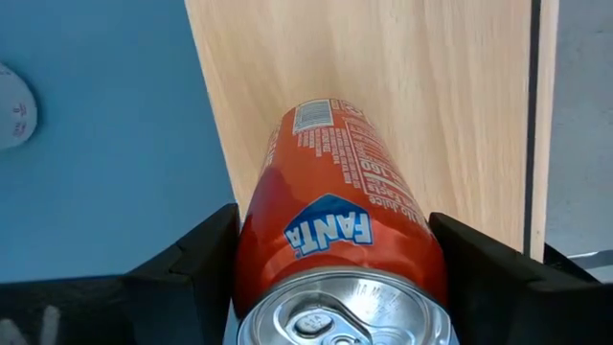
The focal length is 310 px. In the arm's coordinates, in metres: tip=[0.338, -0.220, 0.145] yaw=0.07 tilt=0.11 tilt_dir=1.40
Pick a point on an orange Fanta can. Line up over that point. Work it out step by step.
Orange Fanta can: at (335, 211)
Going straight down, the gripper lands at: (340, 226)
Error right in the image ≈ -0.006 m
Error up in the image ≈ 0.018 m
Image right, in the arm's axes = (cos(yaw), sin(yaw)) = (cos(0.07), sin(0.07)) = (0.998, 0.070)
Image up, in the arm's axes = (-sin(yaw), cos(yaw)) = (-0.070, 0.998)
Move = error right · image right + error up · image up = -0.006 · (0.998, 0.070) + 0.018 · (-0.070, 0.998) = (-0.007, 0.018) m
New position = tip + move = (0.338, -0.220) + (-0.007, 0.018) = (0.331, -0.202) m
Distance to move = √((-0.007)² + 0.018²) = 0.019 m
Lined up before moving (within 0.02 m)? 0.019 < 0.02, so yes
